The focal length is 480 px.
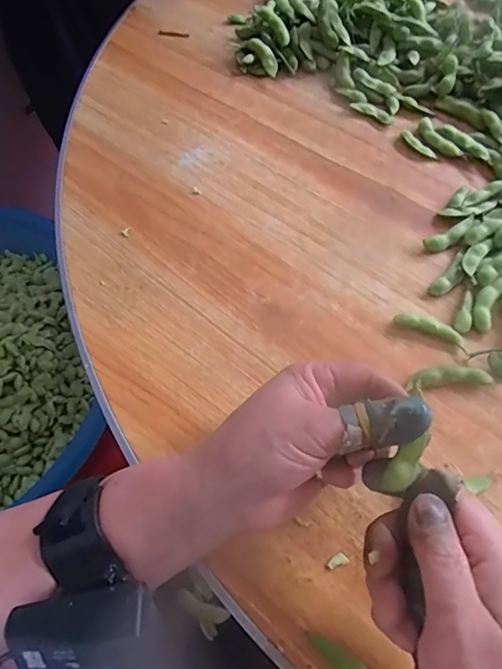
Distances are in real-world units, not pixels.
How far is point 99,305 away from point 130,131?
0.648 ft

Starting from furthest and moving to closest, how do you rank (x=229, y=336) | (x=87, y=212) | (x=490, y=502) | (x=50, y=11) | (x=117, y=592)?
(x=50, y=11)
(x=87, y=212)
(x=229, y=336)
(x=490, y=502)
(x=117, y=592)

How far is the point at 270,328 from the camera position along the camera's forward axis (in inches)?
14.13

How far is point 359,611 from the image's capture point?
0.274 metres

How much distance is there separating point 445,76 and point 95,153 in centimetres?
33.6

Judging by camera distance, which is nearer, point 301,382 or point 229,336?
point 301,382

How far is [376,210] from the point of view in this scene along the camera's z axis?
1.337 feet

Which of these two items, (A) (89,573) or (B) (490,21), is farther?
(B) (490,21)

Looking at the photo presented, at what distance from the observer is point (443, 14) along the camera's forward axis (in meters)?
0.521

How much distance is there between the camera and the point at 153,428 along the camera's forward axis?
32.9 cm

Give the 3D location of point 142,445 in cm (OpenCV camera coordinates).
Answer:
(-7.3, 7.4, 32.3)

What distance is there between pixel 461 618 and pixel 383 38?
523 millimetres

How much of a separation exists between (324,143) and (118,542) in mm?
374

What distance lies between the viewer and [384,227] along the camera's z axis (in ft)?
1.313

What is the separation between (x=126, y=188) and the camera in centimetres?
43.0

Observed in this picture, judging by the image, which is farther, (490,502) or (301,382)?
(490,502)

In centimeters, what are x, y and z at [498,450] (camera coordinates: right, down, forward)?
(16.1, 7.5, 31.3)

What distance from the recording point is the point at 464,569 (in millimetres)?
204

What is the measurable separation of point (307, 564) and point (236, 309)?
0.597 feet

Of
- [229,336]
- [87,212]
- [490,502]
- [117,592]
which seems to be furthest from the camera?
[87,212]

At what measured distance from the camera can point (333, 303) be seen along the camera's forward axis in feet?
1.206

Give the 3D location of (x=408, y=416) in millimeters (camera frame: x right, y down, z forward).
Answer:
(77, 40, 234)

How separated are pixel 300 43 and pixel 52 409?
44.4cm
